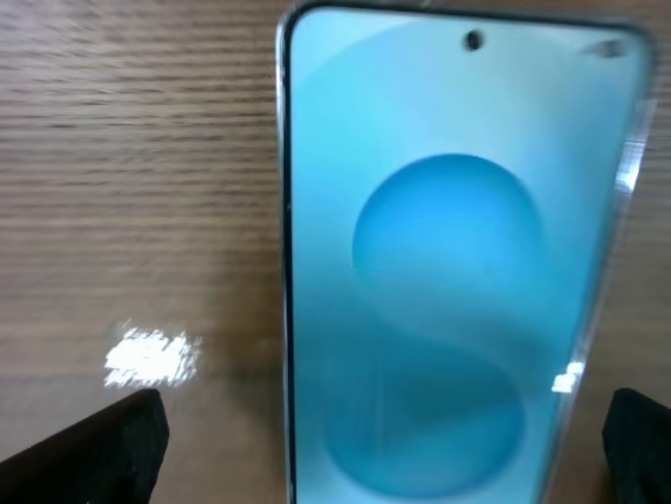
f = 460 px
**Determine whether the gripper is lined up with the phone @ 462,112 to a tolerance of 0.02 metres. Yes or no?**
No.

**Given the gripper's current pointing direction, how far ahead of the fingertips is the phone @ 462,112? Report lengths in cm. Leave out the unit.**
2.0

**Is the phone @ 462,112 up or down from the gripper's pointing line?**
up

